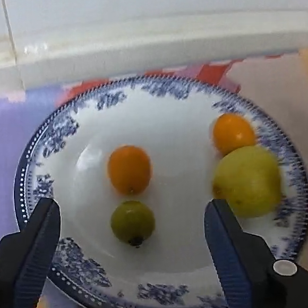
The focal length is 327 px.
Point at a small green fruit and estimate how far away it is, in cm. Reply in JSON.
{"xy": [133, 223], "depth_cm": 19.3}
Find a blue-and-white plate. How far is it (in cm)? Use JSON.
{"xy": [51, 144], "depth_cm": 25.4}
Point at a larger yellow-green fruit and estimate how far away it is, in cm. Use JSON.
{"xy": [247, 181], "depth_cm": 19.3}
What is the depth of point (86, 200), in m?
0.226
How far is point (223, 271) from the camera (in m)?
0.092
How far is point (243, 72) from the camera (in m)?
0.326
